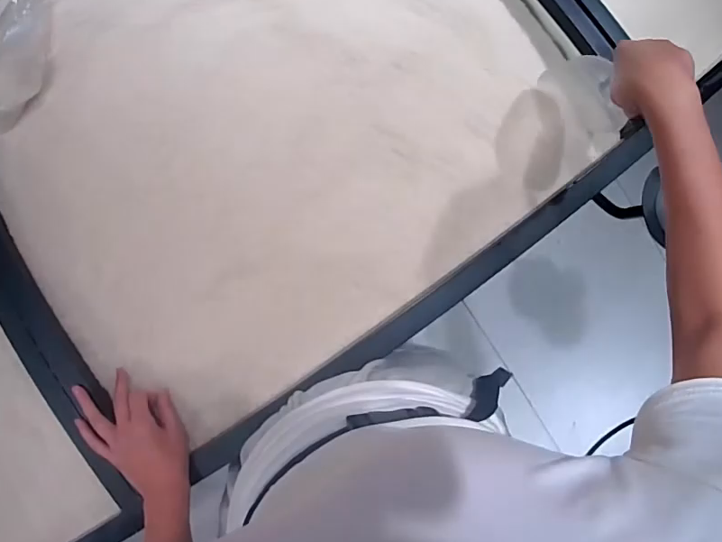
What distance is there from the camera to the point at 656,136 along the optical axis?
0.393 meters

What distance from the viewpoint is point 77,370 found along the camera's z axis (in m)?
0.591

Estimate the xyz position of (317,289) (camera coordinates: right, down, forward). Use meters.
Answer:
(-0.053, 0.022, 0.672)

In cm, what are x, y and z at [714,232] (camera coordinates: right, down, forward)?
(26.9, -3.0, 35.9)

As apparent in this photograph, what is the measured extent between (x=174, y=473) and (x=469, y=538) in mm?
435

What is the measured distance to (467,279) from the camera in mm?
622

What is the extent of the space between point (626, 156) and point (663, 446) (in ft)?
1.664

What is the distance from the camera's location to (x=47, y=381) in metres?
0.580

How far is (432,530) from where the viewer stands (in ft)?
0.718

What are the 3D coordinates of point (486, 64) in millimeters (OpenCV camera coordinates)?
(173, -278, 705)

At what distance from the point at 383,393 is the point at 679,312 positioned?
266 millimetres

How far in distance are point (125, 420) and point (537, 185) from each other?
59.3 centimetres

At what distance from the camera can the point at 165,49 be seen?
0.664 m

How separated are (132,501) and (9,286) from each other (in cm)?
30.8

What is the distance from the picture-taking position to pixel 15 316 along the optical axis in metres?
0.584

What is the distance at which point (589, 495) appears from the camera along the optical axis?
21.3 centimetres

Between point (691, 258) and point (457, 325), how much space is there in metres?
1.121

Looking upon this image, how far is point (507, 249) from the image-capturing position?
24.90 inches
